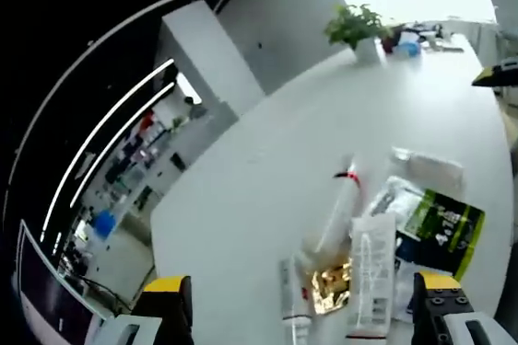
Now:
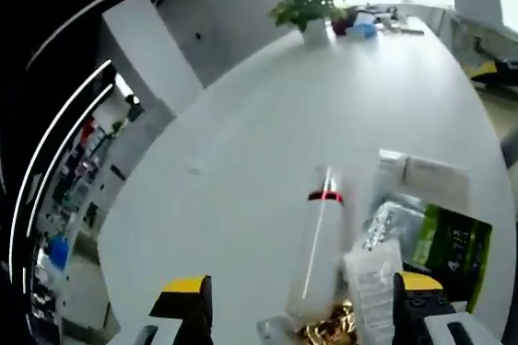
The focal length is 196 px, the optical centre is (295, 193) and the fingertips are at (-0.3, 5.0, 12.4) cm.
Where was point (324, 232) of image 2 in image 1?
[342, 202]
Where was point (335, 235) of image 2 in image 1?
[350, 204]
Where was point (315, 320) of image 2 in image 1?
[323, 267]
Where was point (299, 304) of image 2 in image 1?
[314, 252]
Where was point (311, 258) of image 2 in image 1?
[331, 218]
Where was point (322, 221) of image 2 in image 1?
[342, 193]
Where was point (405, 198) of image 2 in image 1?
[408, 183]
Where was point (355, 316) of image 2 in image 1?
[352, 265]
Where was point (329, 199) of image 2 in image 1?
[350, 178]
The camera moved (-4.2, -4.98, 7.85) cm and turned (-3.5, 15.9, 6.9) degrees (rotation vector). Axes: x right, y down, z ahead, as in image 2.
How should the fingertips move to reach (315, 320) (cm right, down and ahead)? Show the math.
In image 1: (323, 267)
Lens distortion: too large to triangulate
Depth ~ 15.4 cm
Right of the camera ~ 1.9 cm
Down from the camera ~ 11.8 cm
Offset = (right, down, depth) - fingertips = (1.9, 11.8, 15.4) - (-0.3, 5.0, 12.4) = (2.2, 6.8, 3.0) cm
Would closing now pinch that exact spot? no
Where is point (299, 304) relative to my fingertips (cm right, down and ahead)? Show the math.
In image 1: (314, 252)
Lens distortion: too large to triangulate
Depth ~ 15.3 cm
Right of the camera ~ 0.3 cm
Down from the camera ~ 9.7 cm
Offset = (right, down, depth) - fingertips = (0.3, 9.7, 15.3) - (-0.3, 5.0, 12.4) = (0.6, 4.7, 2.9) cm
Would closing now pinch that exact spot? no
